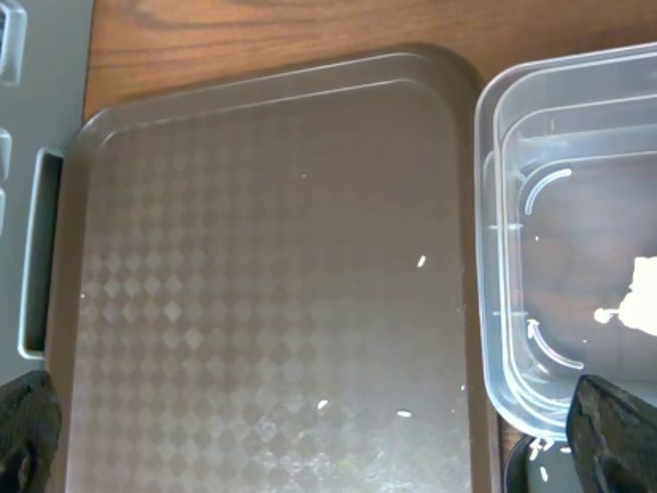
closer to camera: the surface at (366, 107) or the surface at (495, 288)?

surface at (495, 288)

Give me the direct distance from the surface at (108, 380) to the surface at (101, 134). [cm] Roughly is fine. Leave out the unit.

18

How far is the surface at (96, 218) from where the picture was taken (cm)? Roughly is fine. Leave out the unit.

38

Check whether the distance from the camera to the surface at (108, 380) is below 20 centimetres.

no

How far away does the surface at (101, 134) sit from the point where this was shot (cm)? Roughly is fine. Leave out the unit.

38

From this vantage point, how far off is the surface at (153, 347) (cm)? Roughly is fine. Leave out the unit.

35

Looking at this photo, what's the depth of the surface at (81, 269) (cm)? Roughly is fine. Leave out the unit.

37

